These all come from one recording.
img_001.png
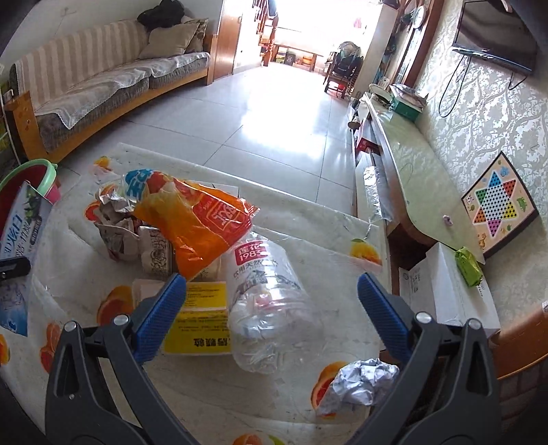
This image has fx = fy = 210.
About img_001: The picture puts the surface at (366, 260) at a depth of 273 mm.
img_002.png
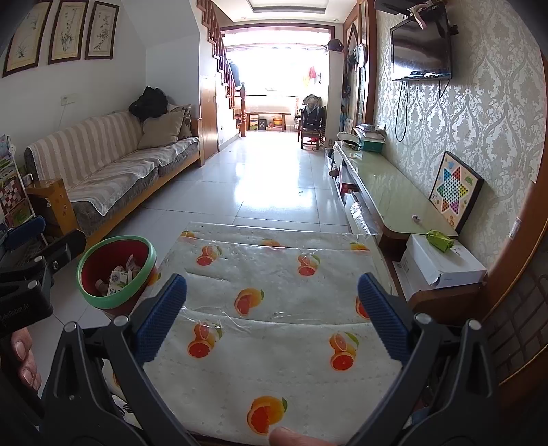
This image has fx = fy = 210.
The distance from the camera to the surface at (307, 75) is 3627 mm.
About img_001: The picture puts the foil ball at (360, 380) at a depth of 132 mm.
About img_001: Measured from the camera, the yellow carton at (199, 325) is 143 mm away.
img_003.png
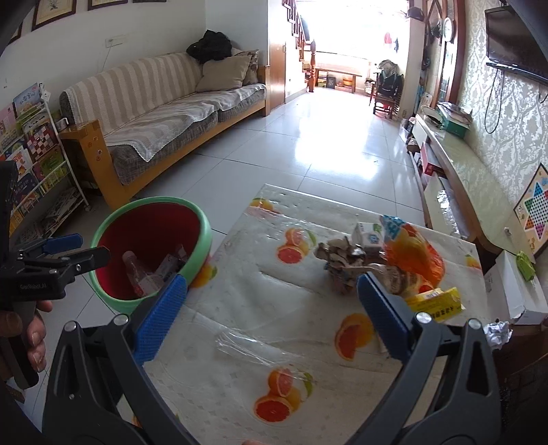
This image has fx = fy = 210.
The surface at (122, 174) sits 814 mm from the camera.
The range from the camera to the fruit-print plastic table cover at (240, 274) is 299 mm.
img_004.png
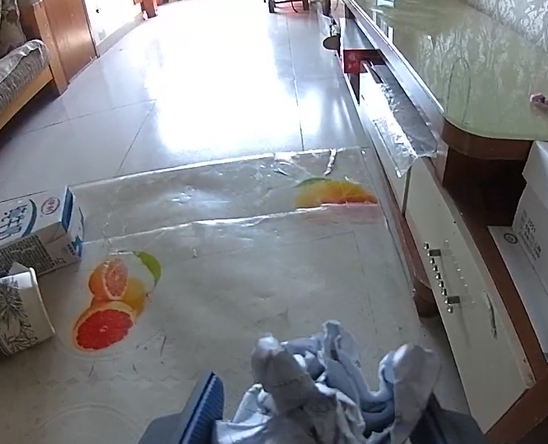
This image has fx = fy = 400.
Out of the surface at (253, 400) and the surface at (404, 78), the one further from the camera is the surface at (404, 78).
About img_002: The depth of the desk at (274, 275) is 458 mm.
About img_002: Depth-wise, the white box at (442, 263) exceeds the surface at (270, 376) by 240 mm.
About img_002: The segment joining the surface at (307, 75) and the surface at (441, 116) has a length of 3700 mm.
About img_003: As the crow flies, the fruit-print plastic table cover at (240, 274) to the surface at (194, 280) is 69 mm.
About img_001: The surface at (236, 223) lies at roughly 170 mm from the camera.
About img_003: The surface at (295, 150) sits 1542 mm from the camera.
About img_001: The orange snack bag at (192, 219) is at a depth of 157 mm.
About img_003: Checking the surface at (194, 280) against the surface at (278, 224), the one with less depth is the surface at (194, 280).
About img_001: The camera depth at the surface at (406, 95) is 1115 mm.
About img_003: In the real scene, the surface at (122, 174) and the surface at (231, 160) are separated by 769 mm, point to point.
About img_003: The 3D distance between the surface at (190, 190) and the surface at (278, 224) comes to 955 mm.
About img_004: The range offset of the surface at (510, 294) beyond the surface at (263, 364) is 319 mm.
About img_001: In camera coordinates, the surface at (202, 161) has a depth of 1020 mm.
